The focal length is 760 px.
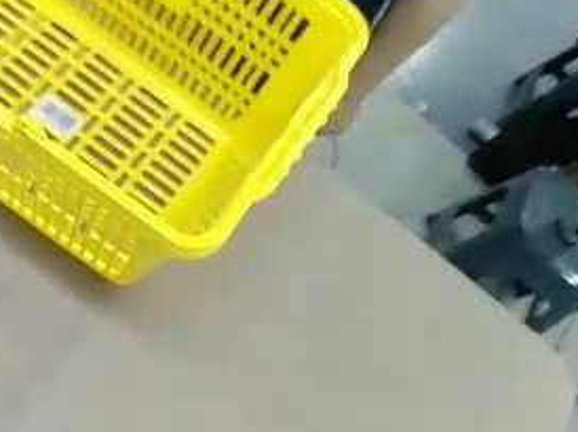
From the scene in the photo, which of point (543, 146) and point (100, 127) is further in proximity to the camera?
point (543, 146)

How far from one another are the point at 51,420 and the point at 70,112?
0.265 m

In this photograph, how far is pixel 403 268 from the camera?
738 millimetres

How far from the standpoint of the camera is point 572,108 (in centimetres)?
189.3

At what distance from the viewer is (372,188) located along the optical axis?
6.532 feet

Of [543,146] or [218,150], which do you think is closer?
[218,150]

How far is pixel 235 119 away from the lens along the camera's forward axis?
69.4cm

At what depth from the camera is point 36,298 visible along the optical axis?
1.914 ft

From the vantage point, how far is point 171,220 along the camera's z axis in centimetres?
65.0

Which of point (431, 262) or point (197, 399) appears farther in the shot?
point (431, 262)

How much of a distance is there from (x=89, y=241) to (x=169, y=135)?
0.167 metres

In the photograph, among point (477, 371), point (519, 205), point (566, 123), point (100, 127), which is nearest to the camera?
point (100, 127)

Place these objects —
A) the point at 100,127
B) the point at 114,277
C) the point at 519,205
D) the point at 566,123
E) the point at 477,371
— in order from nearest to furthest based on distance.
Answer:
the point at 114,277
the point at 100,127
the point at 477,371
the point at 519,205
the point at 566,123

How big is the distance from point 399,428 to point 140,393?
23.7cm

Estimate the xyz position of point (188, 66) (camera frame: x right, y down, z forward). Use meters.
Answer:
(-0.090, -0.135, 0.676)

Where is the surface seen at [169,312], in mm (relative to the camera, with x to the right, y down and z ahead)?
(-99, 78, 623)

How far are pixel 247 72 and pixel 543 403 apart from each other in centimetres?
44.4

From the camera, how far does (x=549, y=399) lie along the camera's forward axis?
749 mm

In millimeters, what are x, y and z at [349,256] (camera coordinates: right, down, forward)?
(56, 37, 716)

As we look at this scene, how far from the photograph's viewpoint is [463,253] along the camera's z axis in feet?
5.598

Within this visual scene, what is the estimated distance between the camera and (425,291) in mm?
735

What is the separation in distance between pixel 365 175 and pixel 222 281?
1.377 metres

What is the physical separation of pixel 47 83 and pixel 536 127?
1.568 metres
